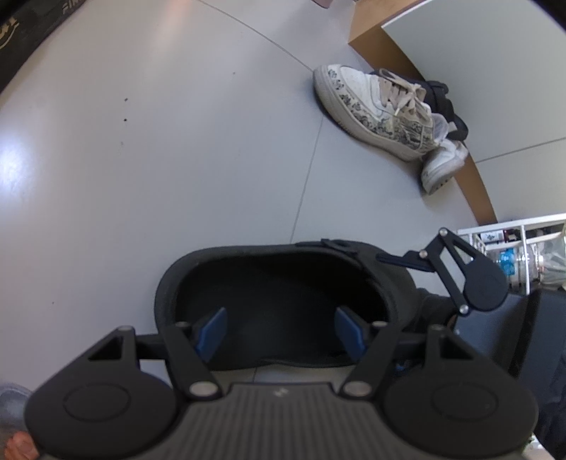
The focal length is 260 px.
(1) What distance is the spot at pixel 350,110 from the camera at? [cm]
Solution: ~32.0 cm
(2) Where along the depth axis is the sneakers at 378,106, counting from the camera? [cm]
Solution: ~33.0 cm
(3) How far does the camera sit from the spot at pixel 264,136? [cm]
Solution: ~27.2 cm
(4) Can you tell if the spot at pixel 176,178 is more than 12 cm away from the camera?
Solution: yep
(5) The spot at pixel 238,184 vs the spot at pixel 397,46, which is nearer the lens?
Solution: the spot at pixel 238,184
(6) camera to the spot at pixel 305,29 distance pls
[cm]
Solution: ~36.2 cm
(7) Please verify whether the lens is less than 42 cm from the spot at pixel 139,262.
Solution: yep
